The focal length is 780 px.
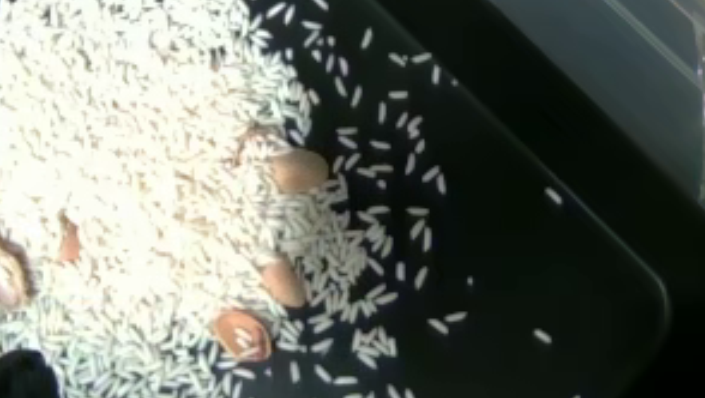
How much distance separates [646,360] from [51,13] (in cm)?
21.2

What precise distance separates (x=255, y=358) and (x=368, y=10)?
111 millimetres

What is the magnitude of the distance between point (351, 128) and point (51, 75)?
0.293ft

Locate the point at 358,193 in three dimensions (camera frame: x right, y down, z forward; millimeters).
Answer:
(2, -2, 239)

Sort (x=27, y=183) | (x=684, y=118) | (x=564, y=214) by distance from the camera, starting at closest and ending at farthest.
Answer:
(x=684, y=118), (x=27, y=183), (x=564, y=214)

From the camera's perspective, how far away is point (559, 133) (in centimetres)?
23.2

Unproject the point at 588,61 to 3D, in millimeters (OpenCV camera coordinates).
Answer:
(65, -38, 209)

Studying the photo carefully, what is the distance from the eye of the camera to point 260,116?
236 millimetres

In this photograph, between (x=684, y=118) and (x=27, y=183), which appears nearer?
(x=684, y=118)

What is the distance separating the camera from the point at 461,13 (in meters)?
0.221

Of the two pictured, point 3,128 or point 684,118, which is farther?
point 3,128

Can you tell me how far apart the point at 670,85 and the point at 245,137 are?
0.396 feet

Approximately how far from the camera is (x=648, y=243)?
0.793 feet

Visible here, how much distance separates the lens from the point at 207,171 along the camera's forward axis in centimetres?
23.2

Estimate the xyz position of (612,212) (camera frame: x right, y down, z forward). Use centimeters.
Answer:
(8.2, 0.4, 24.2)

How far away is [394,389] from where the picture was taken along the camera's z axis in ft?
0.781

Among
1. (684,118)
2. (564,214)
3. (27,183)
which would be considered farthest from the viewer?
(564,214)

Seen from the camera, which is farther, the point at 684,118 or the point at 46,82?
the point at 46,82

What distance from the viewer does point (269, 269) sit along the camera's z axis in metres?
0.233

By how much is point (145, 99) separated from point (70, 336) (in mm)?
70

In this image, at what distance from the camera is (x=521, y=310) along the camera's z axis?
244mm

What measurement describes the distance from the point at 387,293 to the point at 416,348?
19 mm

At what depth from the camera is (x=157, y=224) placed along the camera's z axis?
22.9 cm
